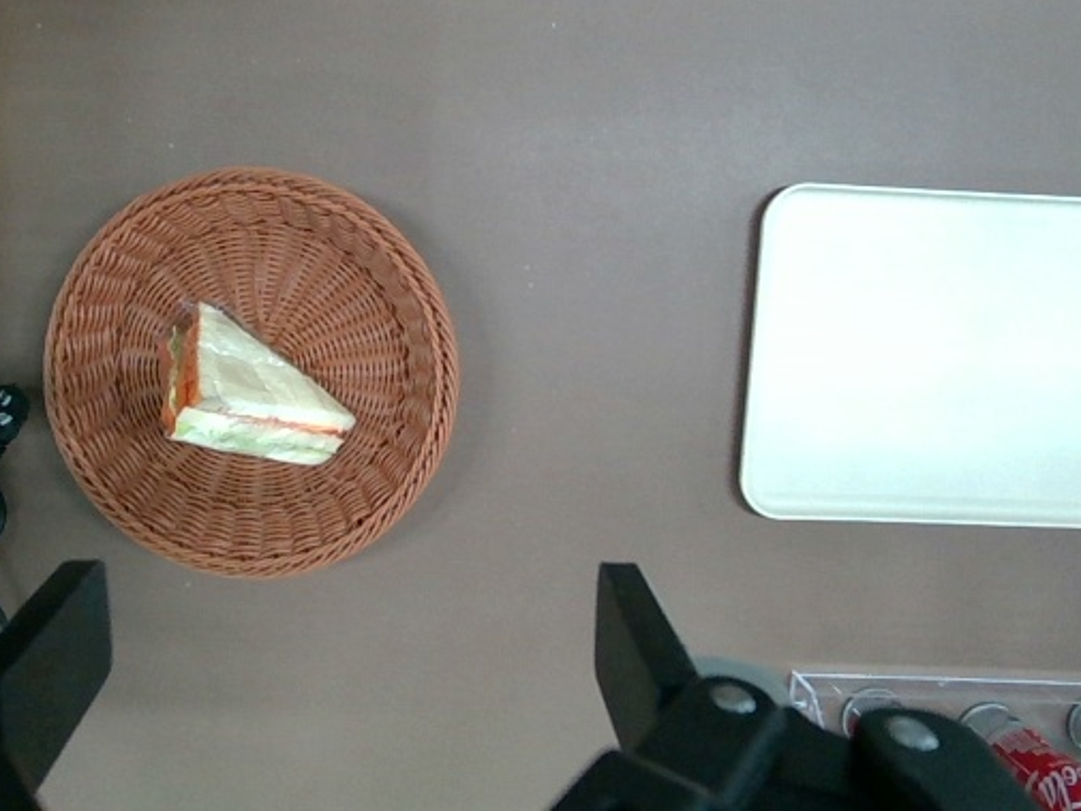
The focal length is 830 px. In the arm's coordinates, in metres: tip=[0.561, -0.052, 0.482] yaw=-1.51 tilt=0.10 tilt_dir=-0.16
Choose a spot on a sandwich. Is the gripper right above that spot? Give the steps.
Sandwich: at (236, 399)
Spot straight below the gripper: (387, 338)
Gap right in the picture ≈ -0.095 m
Gap up in the picture ≈ -0.027 m
Picture right, in the arm's axes = (cos(yaw), sin(yaw)) = (cos(-1.51), sin(-1.51)) = (0.061, -0.998)
Picture up, in the arm's axes = (-sin(yaw), cos(yaw)) = (0.998, 0.061)
Move = gap right × picture right + gap up × picture up = -0.095 × (0.061, -0.998) + (-0.027) × (0.998, 0.061) = (-0.033, 0.093) m
Target = tip + move = (0.561, -0.052) + (-0.033, 0.093) = (0.528, 0.041) m
Length of the move = √((-0.033)² + 0.093²) = 0.099 m
Lined up (within 0.02 m)? 0.099 ≥ 0.02, so no
